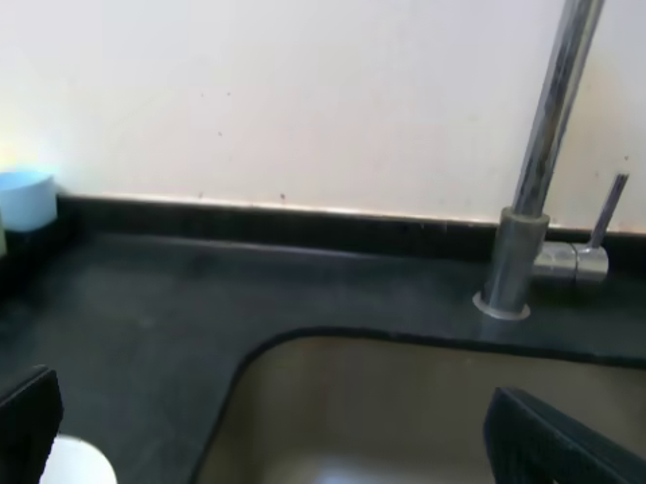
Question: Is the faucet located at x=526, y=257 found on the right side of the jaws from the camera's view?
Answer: yes

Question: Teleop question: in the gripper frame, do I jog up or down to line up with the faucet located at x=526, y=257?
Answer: down

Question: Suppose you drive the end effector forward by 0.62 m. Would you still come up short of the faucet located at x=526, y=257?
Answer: no

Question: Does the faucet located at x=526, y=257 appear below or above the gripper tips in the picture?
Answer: above

